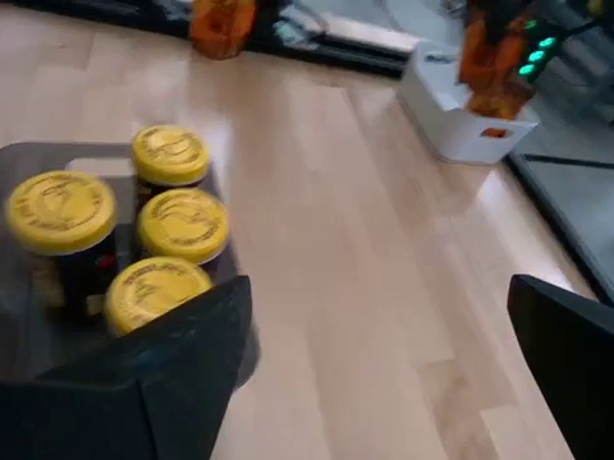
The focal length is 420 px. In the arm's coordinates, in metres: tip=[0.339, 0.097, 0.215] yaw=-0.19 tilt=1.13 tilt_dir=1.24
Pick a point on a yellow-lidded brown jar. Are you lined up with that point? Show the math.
Yellow-lidded brown jar: at (159, 281)
Spot straight below the gripper: below the picture
Error right in the picture ≈ -0.076 m
Error up in the picture ≈ 0.064 m
Picture right, in the arm's axes = (cos(yaw), sin(yaw)) = (cos(-0.19), sin(-0.19)) = (0.982, -0.189)
Picture up, in the arm's axes = (-sin(yaw), cos(yaw)) = (0.189, 0.982)
Move = error right × picture right + error up × picture up = -0.076 × (0.982, -0.189) + 0.064 × (0.189, 0.982) = (-0.063, 0.077) m
Target = tip + move = (0.339, 0.097) + (-0.063, 0.077) = (0.276, 0.174) m
Distance to move = √((-0.063)² + 0.077²) = 0.099 m
Lined up (within 0.02 m)? 0.099 ≥ 0.02, so no
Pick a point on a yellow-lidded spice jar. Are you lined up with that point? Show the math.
Yellow-lidded spice jar: at (60, 205)
Spot straight below the gripper: below the picture
Error right in the picture ≈ -0.137 m
Error up in the picture ≈ 0.100 m
Picture right, in the arm's axes = (cos(yaw), sin(yaw)) = (cos(-0.19), sin(-0.19)) = (0.982, -0.189)
Picture up, in the arm's axes = (-sin(yaw), cos(yaw)) = (0.189, 0.982)
Move = error right × picture right + error up × picture up = -0.137 × (0.982, -0.189) + 0.100 × (0.189, 0.982) = (-0.116, 0.124) m
Target = tip + move = (0.339, 0.097) + (-0.116, 0.124) = (0.223, 0.221) m
Distance to move = √((-0.116)² + 0.124²) = 0.170 m
Lined up (within 0.02 m)? 0.170 ≥ 0.02, so no
